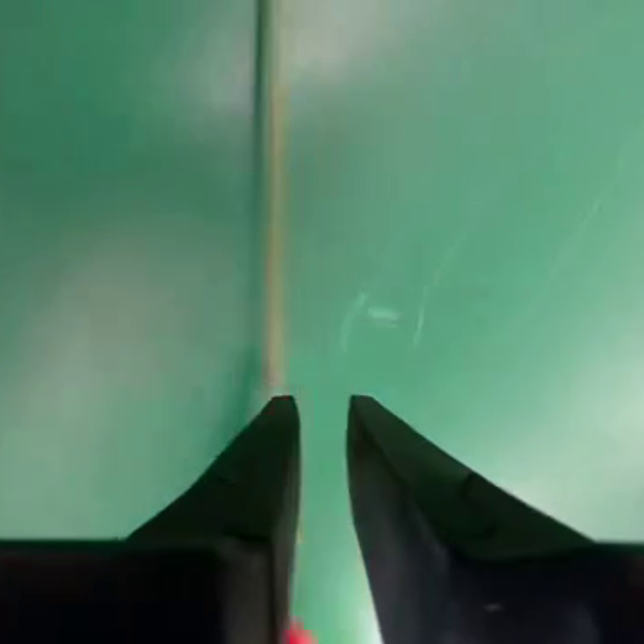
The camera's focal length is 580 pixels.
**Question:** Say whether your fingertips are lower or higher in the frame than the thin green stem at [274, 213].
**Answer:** lower

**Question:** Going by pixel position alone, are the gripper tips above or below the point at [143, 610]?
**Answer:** above

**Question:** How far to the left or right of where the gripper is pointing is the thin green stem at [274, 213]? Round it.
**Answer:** left 1 cm

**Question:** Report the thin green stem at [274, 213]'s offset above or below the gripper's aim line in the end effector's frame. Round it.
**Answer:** up 3 cm

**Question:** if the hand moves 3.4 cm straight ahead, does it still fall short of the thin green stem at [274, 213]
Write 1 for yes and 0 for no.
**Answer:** 1

